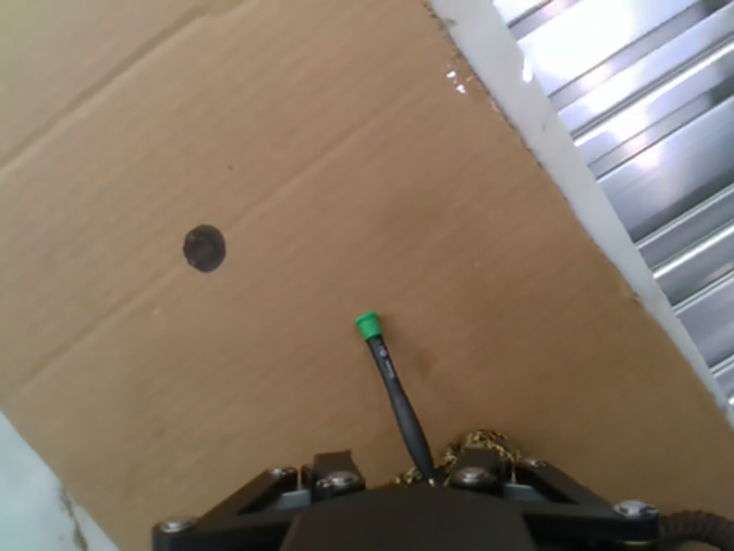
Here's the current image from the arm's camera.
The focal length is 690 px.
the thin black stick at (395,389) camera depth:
0.329m.
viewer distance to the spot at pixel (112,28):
0.332m.
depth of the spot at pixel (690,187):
0.339m.
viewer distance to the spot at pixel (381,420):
0.351m.
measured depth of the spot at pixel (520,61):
0.332m.
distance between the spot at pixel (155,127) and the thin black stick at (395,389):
0.169m.
